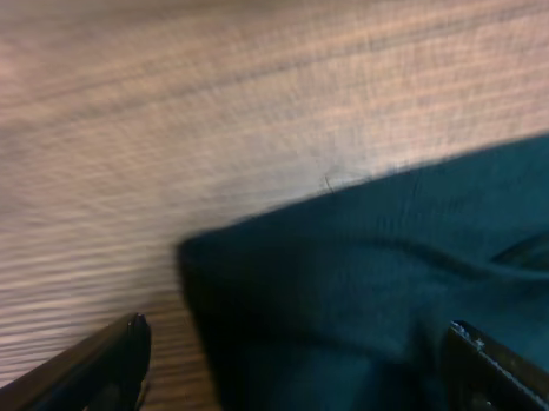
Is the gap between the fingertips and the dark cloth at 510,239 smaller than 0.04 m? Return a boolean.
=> False
